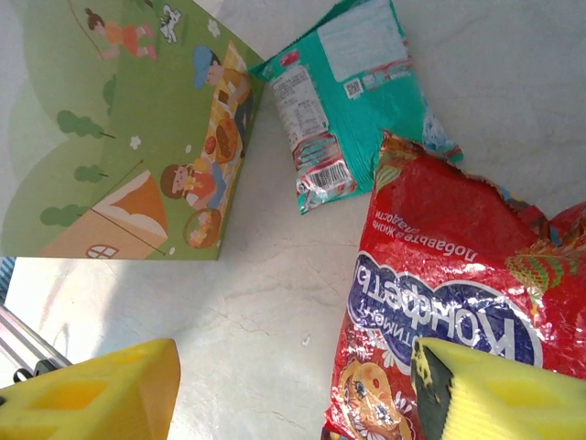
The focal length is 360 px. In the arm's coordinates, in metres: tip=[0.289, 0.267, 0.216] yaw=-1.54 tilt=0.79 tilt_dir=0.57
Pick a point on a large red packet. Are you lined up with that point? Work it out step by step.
Large red packet: at (464, 265)
Going straight down, the gripper lands at: (397, 320)
Offset right in the image ≈ 0.038 m
Offset up in the image ≈ 0.027 m
Image right, in the arm's axes = (cos(yaw), sin(yaw)) = (cos(-1.54), sin(-1.54)) = (0.031, -1.000)
Image up, in the arm's axes = (-sin(yaw), cos(yaw)) = (1.000, 0.031)
Move = offset right × image right + offset up × image up = 0.038 × (0.031, -1.000) + 0.027 × (1.000, 0.031) = (0.028, -0.037) m
New position = tip + move = (0.289, 0.267) + (0.028, -0.037) = (0.317, 0.230) m
Distance to move = √(0.028² + (-0.037)²) = 0.046 m
Lined up (within 0.02 m)? 0.046 ≥ 0.02, so no
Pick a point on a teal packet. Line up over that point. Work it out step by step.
Teal packet: at (344, 84)
Going straight down, the gripper lands at: (397, 320)
Offset right in the image ≈ -0.034 m
Offset up in the image ≈ 0.171 m
Image right, in the arm's axes = (cos(yaw), sin(yaw)) = (cos(-1.54), sin(-1.54)) = (0.031, -1.000)
Image up, in the arm's axes = (-sin(yaw), cos(yaw)) = (1.000, 0.031)
Move = offset right × image right + offset up × image up = -0.034 × (0.031, -1.000) + 0.171 × (1.000, 0.031) = (0.170, 0.039) m
New position = tip + move = (0.289, 0.267) + (0.170, 0.039) = (0.459, 0.306) m
Distance to move = √(0.170² + 0.039²) = 0.174 m
Lined up to begin with (within 0.02 m)? 0.174 ≥ 0.02, so no
